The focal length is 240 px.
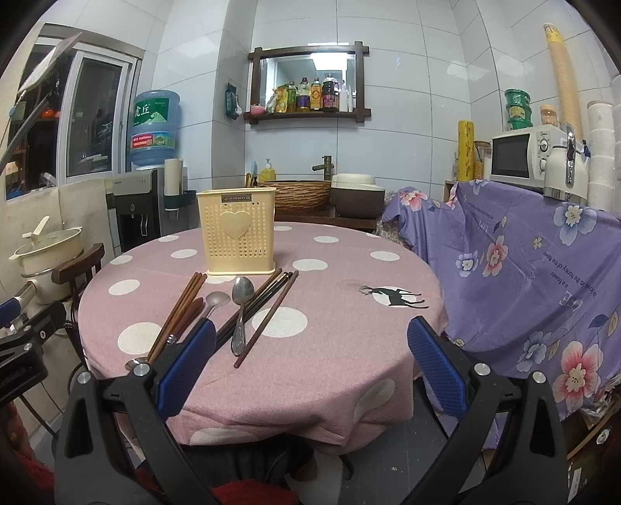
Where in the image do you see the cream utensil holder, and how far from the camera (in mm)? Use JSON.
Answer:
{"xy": [238, 237], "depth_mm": 410}

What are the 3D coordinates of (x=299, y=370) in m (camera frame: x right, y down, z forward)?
(-0.012, 0.118, 0.216)

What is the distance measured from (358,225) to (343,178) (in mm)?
203

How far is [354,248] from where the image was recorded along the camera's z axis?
0.60 m

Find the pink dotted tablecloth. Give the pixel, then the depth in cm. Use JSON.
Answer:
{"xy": [349, 349], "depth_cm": 24.6}

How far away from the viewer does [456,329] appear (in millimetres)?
728

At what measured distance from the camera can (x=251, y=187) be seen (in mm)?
1400

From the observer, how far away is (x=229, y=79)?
104.0 cm

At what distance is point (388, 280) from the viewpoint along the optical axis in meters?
0.42

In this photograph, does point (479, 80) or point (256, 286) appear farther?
point (479, 80)

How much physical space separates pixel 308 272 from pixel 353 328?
0.600 feet

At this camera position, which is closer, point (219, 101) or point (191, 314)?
point (191, 314)

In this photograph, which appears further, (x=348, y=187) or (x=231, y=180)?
(x=231, y=180)

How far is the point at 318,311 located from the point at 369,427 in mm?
181

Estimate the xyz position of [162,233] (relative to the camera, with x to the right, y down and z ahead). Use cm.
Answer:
(-69.8, -8.2, 96.7)

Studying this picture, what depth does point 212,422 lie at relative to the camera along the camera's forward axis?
0.15m

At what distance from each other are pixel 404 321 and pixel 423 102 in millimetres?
1448

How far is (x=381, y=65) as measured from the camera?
1.11 meters

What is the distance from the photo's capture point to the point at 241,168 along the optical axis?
55.39 inches
